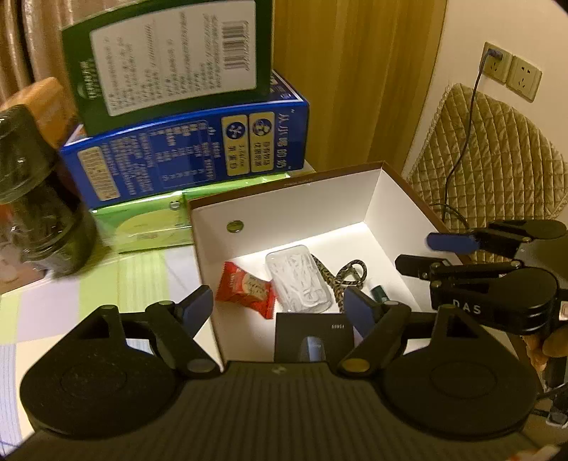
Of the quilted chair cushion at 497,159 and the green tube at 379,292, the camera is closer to the green tube.
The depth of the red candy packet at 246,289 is 28.0 cm.
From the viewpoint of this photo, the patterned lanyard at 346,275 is 32.8 cm away.
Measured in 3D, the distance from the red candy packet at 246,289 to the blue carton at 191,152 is 15.8 cm.
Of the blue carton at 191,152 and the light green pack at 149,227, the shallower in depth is the blue carton.
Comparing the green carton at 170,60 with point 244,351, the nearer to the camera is the green carton at 170,60.
